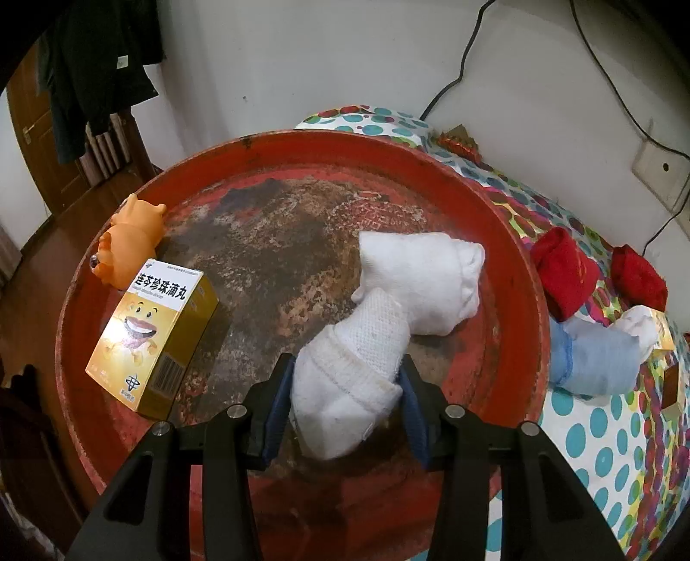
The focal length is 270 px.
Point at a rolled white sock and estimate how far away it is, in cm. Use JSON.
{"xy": [414, 276], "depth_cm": 11.7}
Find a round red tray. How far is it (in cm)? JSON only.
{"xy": [302, 143], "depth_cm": 23.0}
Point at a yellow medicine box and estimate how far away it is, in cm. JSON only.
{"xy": [151, 328], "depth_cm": 11.0}
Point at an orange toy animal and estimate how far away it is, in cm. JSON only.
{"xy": [130, 237], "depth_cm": 12.7}
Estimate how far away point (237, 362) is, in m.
0.134
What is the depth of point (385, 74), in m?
0.287
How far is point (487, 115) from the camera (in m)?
0.247
